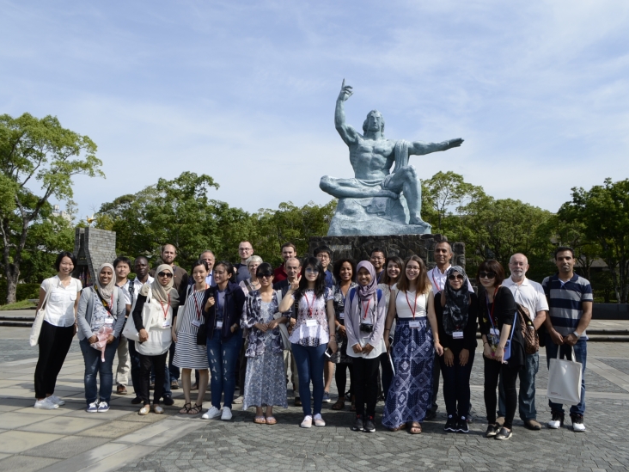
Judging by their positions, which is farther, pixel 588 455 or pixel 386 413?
pixel 386 413

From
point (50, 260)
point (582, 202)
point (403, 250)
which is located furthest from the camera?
point (50, 260)

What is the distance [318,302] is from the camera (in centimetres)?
459

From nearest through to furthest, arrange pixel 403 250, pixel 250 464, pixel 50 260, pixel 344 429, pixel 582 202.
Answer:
pixel 250 464 < pixel 344 429 < pixel 403 250 < pixel 582 202 < pixel 50 260

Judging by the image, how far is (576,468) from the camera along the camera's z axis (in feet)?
11.2

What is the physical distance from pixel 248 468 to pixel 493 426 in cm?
202

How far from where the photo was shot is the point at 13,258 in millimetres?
26211

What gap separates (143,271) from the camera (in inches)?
223

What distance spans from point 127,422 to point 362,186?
7.84 meters

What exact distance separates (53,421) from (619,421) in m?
4.96

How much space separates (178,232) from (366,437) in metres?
24.0

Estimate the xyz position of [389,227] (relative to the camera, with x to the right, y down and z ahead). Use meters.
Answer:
(1.54, -0.18, 10.75)

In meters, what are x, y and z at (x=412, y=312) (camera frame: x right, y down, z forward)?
(0.82, 0.64, 4.42)

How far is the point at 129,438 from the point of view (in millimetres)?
4021

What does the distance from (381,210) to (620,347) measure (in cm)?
555

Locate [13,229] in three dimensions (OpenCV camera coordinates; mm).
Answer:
(-14931, -298, 26055)

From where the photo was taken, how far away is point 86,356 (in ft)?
16.1

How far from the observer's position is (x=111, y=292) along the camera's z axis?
5165mm

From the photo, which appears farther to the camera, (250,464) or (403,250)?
(403,250)

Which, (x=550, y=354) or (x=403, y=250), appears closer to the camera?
(x=550, y=354)

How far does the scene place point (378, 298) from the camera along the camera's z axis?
449 centimetres

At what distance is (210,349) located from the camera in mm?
4772

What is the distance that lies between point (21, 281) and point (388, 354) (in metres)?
33.2
